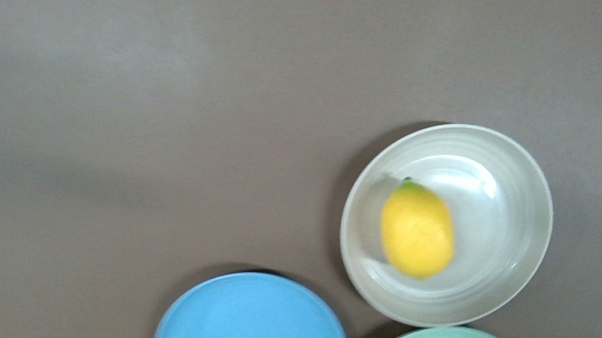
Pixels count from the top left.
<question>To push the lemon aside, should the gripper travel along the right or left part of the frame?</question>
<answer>right</answer>
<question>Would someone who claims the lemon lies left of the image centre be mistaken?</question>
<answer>yes</answer>
